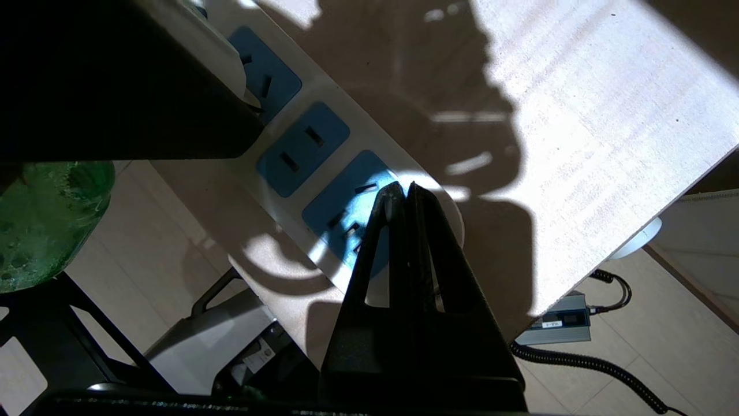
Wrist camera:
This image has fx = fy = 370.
What is the distance between pixel (395, 181) and pixel (347, 114), measured point to point, in cm? Number only.
Answer: 3.0
What is the distance between pixel (324, 125) and pixel (259, 97), measured point to point, in cm? Number only.
Answer: 2.7
What is the distance between pixel (373, 156) and pixel (262, 359), measured point to point, in cm? Number only.
Answer: 66.5
What is the depth value of pixel (259, 97), in cm? Number only.
Answer: 13.9
Which of pixel (262, 359) and pixel (373, 156) is at the greater distance from the camera?
Answer: pixel (262, 359)
Depth of pixel (347, 114) from the viewer, in cm? Number only.
Answer: 13.5
what depth is pixel (395, 181) at
Use cm. Number only.
Answer: 13.1
